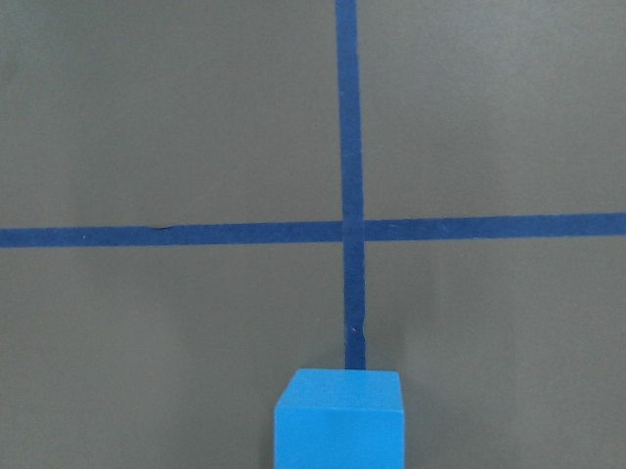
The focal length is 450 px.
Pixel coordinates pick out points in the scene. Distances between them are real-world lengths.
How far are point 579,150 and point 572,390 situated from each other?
108 millimetres

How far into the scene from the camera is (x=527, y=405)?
8.06 inches

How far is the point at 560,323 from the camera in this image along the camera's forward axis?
20.3 cm

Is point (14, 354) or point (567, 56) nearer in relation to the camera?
point (567, 56)

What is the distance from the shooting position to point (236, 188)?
22.1cm

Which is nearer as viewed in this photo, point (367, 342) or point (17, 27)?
point (367, 342)

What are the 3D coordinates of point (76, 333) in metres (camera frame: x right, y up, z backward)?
(-0.122, -0.052, -0.232)

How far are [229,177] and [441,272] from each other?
11.1 cm

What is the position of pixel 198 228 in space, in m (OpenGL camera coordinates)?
(-0.057, 0.002, -0.224)

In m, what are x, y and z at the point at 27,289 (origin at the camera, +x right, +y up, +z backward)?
(-0.149, -0.030, -0.236)

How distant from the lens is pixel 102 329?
0.23 m

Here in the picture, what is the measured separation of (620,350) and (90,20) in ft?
0.98

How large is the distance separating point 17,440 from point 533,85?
12.33 inches

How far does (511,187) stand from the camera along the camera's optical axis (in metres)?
0.20

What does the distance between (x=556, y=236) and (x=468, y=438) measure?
10.1 centimetres

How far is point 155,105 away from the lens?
0.23 metres

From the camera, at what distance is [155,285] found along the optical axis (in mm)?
227

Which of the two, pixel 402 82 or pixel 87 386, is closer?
pixel 402 82

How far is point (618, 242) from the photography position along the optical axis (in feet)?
0.66

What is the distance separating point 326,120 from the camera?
8.48 inches

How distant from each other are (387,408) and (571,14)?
0.19 metres
